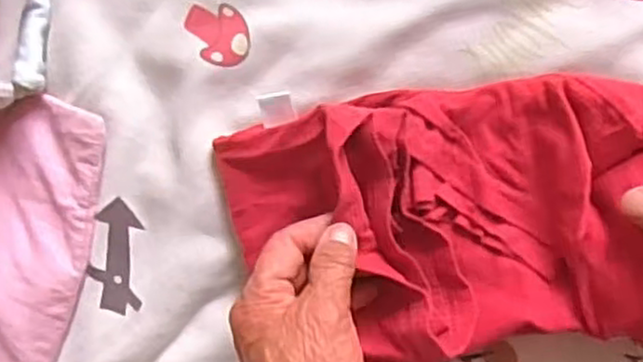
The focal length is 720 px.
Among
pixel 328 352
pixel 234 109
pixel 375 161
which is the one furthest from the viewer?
pixel 234 109

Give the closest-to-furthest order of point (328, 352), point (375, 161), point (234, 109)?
point (328, 352)
point (375, 161)
point (234, 109)

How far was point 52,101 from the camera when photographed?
459mm

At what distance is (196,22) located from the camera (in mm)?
436

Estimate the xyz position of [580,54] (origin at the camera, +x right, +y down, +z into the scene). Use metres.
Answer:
(0.142, -0.069, 0.387)

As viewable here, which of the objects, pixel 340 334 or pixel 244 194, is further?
pixel 244 194

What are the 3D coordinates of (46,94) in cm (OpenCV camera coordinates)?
(-17.1, -5.4, 46.0)

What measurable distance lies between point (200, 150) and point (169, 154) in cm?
2.3

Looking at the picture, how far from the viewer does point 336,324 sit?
341 millimetres

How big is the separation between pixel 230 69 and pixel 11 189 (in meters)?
0.162

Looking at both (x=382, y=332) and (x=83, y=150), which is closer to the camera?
(x=382, y=332)

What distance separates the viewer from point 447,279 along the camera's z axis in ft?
1.356

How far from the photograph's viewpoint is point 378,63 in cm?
40.9

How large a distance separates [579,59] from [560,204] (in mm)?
81

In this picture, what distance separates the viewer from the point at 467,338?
392mm

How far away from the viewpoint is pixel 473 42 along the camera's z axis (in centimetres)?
40.0

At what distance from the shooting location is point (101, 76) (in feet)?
1.476

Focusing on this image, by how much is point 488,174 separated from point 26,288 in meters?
0.288

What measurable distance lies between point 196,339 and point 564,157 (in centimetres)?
24.9

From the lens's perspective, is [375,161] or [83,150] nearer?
[375,161]

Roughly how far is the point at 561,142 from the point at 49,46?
312 millimetres

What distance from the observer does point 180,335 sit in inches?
18.08

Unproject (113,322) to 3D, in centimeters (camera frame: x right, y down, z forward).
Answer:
(-13.1, 9.0, 46.9)
